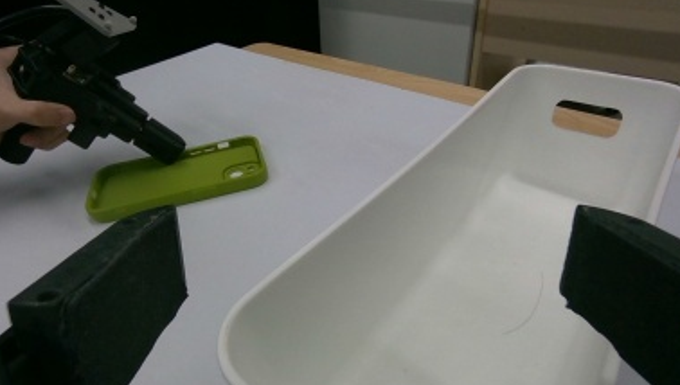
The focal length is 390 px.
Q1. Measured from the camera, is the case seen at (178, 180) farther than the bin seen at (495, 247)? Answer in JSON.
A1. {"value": true}

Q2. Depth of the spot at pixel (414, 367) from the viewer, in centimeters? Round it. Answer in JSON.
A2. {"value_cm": 20}

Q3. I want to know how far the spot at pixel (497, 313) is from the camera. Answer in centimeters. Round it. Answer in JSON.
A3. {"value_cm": 22}

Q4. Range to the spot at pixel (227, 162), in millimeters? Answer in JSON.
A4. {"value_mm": 371}

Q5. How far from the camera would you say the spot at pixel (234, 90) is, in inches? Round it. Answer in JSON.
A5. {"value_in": 21}

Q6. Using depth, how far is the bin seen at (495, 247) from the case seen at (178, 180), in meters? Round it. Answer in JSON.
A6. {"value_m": 0.27}

